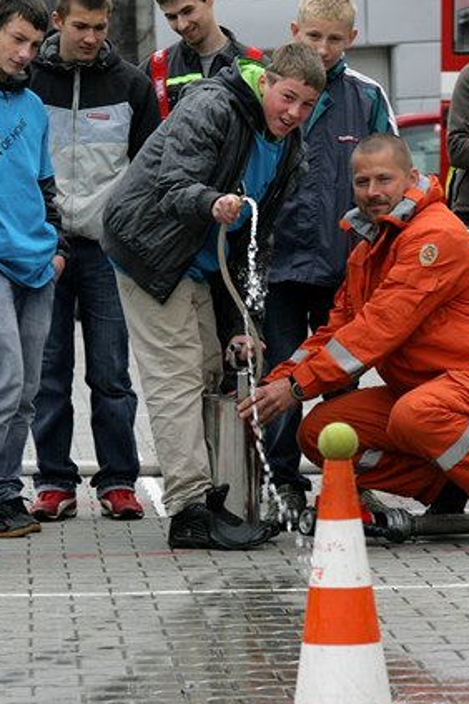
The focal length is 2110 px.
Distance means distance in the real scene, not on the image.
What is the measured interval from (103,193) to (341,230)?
0.99m

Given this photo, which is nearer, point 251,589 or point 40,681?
point 40,681

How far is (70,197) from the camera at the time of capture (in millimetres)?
8621

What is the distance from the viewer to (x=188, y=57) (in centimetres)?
872

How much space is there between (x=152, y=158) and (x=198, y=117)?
31 centimetres

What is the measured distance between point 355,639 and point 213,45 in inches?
171

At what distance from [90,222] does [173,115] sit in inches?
37.2

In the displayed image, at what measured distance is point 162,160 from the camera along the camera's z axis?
7.71m

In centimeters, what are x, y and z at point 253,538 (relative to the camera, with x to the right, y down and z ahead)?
(7, 69, 781)

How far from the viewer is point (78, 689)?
5537 millimetres

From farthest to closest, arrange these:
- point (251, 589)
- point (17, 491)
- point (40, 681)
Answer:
point (17, 491) → point (251, 589) → point (40, 681)

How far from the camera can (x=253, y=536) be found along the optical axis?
308 inches

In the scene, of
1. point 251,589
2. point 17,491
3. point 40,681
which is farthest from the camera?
point 17,491

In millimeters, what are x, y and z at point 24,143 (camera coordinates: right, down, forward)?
(-815, -806, 8202)

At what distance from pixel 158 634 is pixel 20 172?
8.36 ft

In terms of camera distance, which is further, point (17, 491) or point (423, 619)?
point (17, 491)

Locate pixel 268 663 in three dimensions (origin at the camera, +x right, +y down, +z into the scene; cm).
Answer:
(9, 86, 586)

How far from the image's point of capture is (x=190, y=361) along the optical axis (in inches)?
310

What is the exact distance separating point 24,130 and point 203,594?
2.24m

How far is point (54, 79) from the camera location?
862cm

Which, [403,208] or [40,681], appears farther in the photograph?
[403,208]

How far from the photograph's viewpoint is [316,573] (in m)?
4.79

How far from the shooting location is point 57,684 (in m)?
5.59
